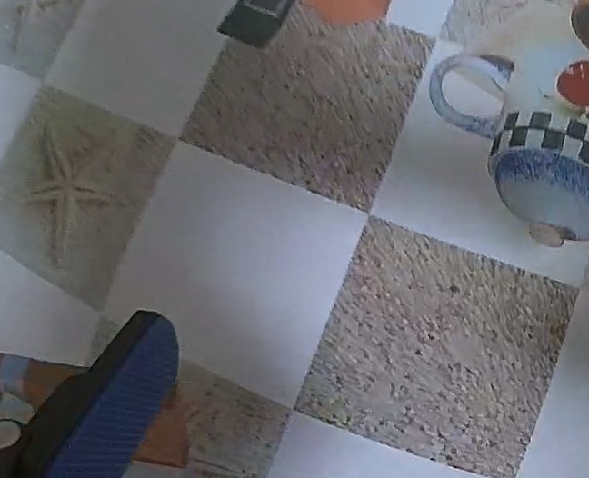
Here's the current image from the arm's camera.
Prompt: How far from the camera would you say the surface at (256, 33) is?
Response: Around 6.9 inches.

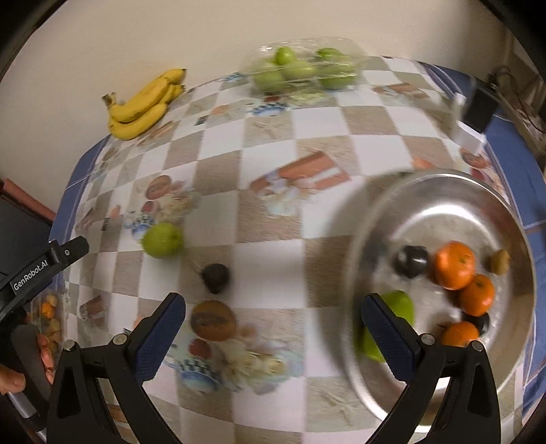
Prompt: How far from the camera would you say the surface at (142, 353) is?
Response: Around 2.3 inches.

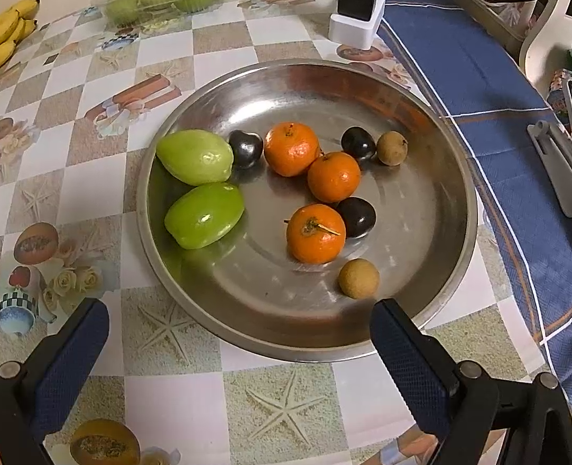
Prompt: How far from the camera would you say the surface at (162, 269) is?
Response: Around 6.9 inches.

